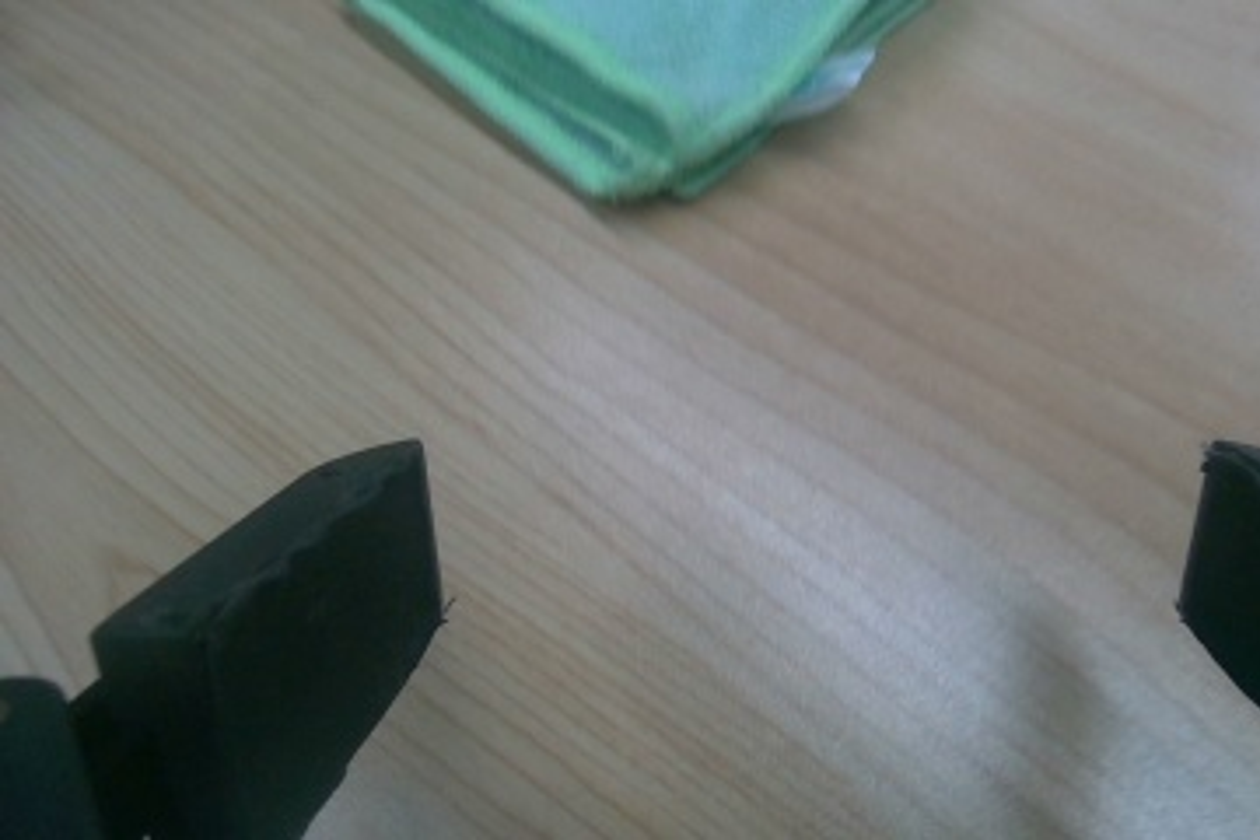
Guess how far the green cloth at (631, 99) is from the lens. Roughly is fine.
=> Estimated at 149 mm.
